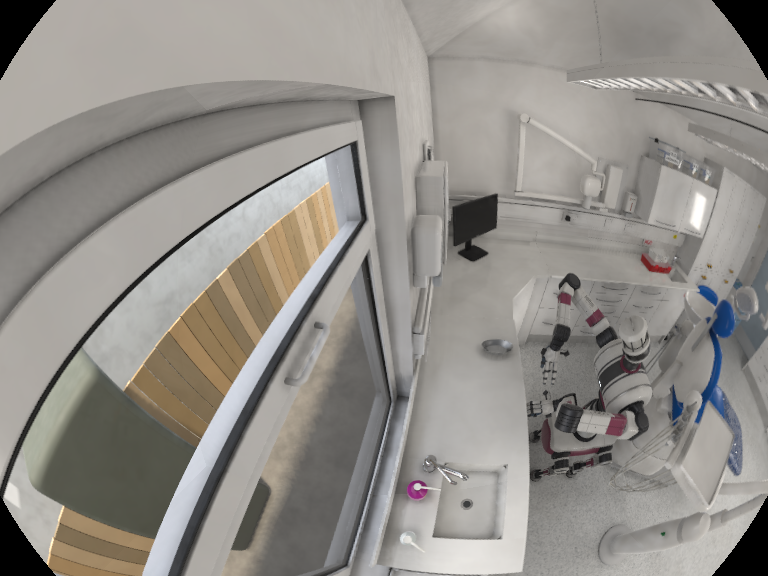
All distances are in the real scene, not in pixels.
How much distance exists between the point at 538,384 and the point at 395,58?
2.44 metres

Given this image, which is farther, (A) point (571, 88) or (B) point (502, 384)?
(A) point (571, 88)

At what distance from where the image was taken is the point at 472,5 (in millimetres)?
690

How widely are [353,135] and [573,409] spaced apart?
105.8 centimetres

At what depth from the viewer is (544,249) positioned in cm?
204.4

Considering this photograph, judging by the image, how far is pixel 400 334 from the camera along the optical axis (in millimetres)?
986

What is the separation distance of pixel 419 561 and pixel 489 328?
4.078 ft

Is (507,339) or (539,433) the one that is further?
(539,433)

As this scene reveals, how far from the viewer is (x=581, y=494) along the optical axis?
1097 millimetres

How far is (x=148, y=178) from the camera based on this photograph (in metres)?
0.13

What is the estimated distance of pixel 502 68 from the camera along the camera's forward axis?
52.68 inches

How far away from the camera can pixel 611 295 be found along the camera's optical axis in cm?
172.1

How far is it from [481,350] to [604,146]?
2.03 m

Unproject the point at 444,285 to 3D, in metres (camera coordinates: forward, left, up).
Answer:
(1.793, -0.420, 0.017)

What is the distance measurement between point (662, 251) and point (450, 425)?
2778 mm

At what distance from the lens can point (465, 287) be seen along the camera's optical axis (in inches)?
68.99

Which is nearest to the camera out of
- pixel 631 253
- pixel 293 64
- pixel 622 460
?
pixel 293 64

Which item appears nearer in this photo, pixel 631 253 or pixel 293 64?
pixel 293 64

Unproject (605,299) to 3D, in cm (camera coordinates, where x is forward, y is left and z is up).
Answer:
(176.3, -197.7, -10.3)

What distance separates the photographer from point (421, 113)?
1018mm

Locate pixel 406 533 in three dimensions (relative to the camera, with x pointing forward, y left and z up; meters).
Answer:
(0.577, -0.072, -0.782)

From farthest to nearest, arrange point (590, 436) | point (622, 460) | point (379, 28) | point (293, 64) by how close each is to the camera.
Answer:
point (622, 460), point (590, 436), point (379, 28), point (293, 64)

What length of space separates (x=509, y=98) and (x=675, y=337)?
232.7 centimetres
